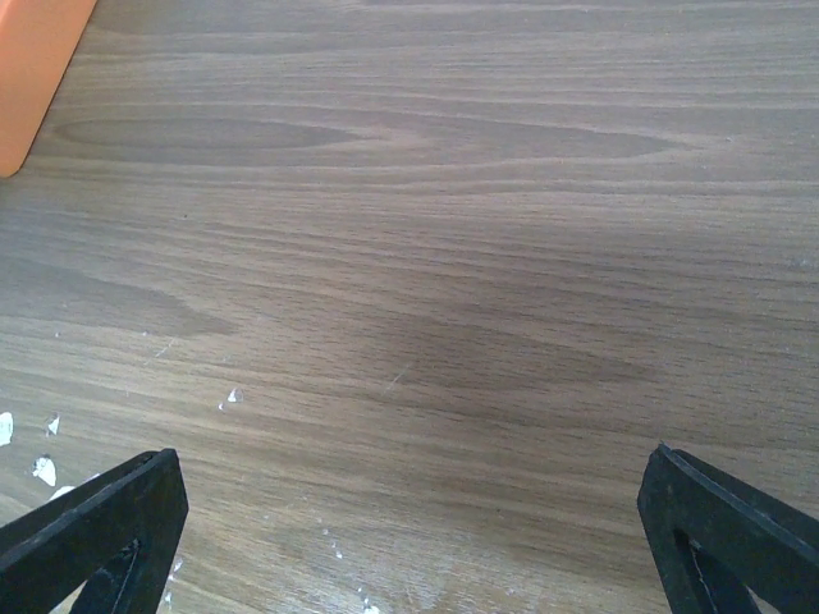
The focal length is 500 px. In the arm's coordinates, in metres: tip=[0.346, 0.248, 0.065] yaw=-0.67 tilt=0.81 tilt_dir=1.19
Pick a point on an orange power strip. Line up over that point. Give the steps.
Orange power strip: pixel (41, 31)
Where the gripper would land: (468, 475)
Offset right in the picture ≈ -0.195 m
Offset up in the picture ≈ 0.206 m
Picture right, in the arm's axes = (cos(yaw), sin(yaw)) = (cos(-0.67), sin(-0.67)) = (0.784, -0.621)
Picture up, in the arm's axes = (-sin(yaw), cos(yaw)) = (0.621, 0.784)
Move = offset right × picture right + offset up × picture up = -0.195 × (0.784, -0.621) + 0.206 × (0.621, 0.784) = (-0.025, 0.283) m
Goal = tip + move = (0.346, 0.248) + (-0.025, 0.283) = (0.321, 0.531) m
Length of the move = √((-0.025)² + 0.283²) = 0.284 m
Already lined up (within 0.02 m)? 0.284 ≥ 0.02, so no
